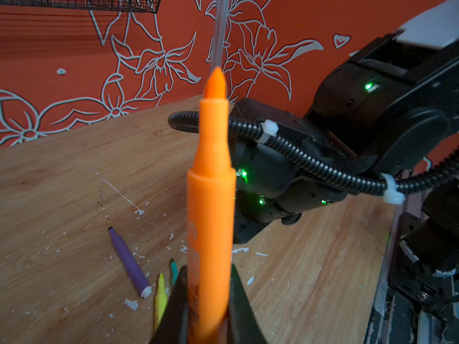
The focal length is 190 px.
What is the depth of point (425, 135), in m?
0.13
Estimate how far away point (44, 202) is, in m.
0.35
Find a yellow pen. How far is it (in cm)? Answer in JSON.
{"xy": [162, 296], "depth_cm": 24.9}
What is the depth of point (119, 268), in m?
0.28
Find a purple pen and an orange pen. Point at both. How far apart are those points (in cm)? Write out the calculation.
Purple pen: at (140, 283), depth ≈ 25.6 cm
Orange pen: at (211, 173), depth ≈ 5.9 cm
Difference in the image plane ≈ 16.7 cm
Depth difference = 25.6 - 5.9 = 19.7 cm
Total distance = √(difference in the image plane² + depth difference²) = √(16.7² + 19.7²) = 25.8 cm
